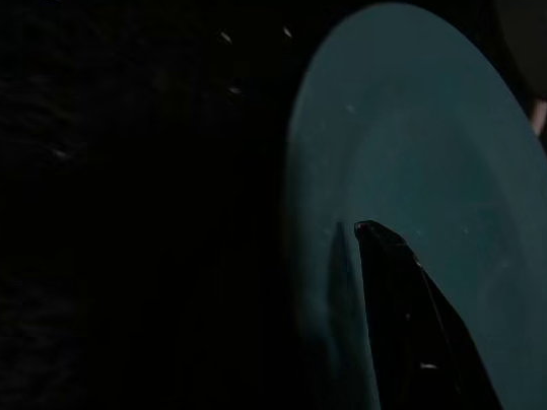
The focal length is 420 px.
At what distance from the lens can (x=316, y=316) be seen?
9.8 cm

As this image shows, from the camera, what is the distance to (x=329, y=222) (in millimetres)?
113

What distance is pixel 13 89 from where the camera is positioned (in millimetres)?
93

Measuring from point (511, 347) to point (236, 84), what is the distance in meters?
0.161

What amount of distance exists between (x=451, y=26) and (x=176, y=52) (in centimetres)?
12.1

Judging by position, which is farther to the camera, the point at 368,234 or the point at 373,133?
the point at 373,133

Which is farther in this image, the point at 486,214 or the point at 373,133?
the point at 486,214

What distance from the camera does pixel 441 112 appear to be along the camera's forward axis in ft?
0.579

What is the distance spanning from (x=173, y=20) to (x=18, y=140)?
0.057m

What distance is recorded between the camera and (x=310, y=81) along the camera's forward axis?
11.2 cm

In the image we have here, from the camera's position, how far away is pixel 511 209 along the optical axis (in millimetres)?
203

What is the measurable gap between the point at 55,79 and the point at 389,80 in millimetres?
108

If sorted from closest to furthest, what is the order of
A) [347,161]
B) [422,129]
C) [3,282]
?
[3,282] → [347,161] → [422,129]

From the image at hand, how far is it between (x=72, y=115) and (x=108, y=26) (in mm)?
27

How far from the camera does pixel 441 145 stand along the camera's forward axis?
17.4 cm

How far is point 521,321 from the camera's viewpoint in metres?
0.186

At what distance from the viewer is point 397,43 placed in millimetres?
148

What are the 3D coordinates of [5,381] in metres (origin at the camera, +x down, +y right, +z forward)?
(0.035, -0.054, 0.085)

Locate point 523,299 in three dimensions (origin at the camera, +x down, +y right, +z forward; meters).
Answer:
(0.045, 0.118, 0.191)

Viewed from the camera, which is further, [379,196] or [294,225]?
[379,196]

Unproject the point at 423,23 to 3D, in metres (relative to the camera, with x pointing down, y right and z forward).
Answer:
(-0.072, 0.060, 0.158)

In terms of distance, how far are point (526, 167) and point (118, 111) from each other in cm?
19.8

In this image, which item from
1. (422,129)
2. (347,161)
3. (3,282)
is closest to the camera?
(3,282)
